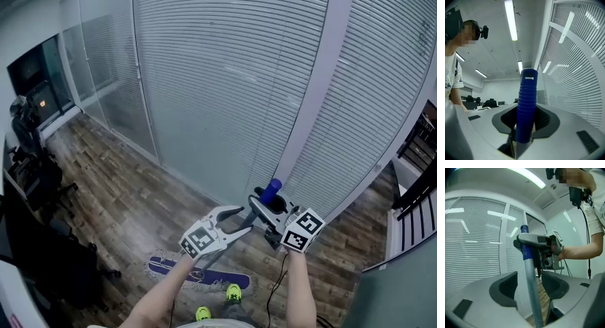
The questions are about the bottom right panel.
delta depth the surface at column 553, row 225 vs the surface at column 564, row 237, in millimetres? 283
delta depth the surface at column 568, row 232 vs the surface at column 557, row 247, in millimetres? 853
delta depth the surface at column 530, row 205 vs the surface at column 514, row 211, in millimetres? 486
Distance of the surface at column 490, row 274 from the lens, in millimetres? 468
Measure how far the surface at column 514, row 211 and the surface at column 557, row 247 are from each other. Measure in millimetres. 1255
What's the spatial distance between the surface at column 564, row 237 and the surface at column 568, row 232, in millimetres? 191
